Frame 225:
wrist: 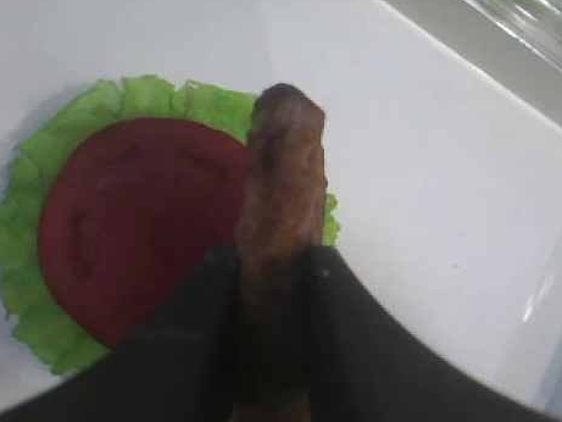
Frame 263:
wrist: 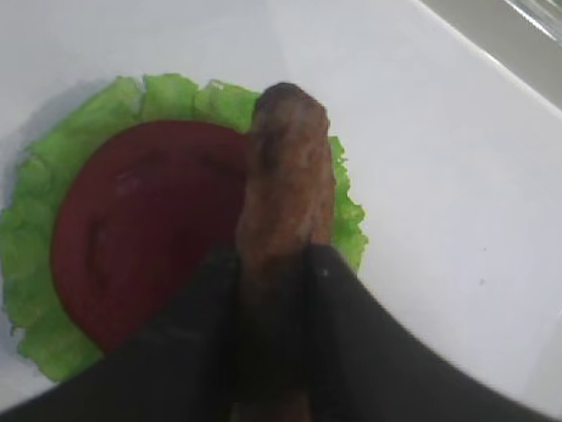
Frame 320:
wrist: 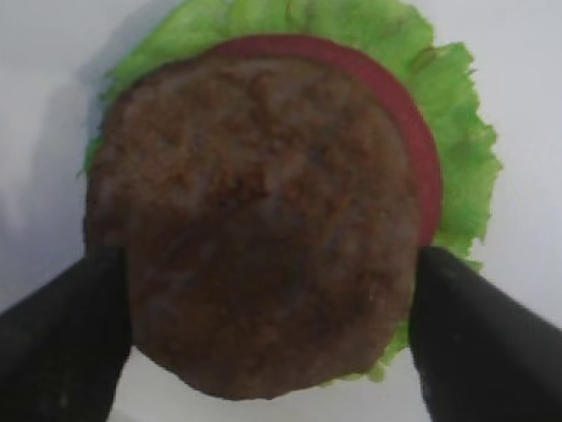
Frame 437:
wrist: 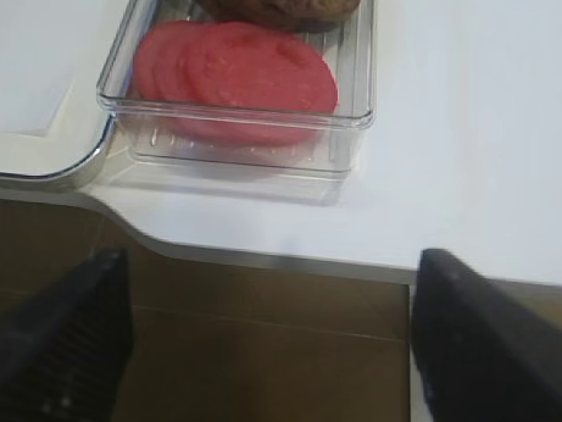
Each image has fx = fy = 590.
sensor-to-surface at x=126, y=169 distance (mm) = 317
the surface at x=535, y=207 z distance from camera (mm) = 308
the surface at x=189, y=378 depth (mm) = 1117
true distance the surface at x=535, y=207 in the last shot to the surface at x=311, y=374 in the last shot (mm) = 868
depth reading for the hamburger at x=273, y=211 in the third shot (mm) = 151
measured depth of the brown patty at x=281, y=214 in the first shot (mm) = 114
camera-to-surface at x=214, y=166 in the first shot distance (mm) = 207
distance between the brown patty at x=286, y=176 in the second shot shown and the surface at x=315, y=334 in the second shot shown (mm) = 31
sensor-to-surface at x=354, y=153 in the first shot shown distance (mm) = 252
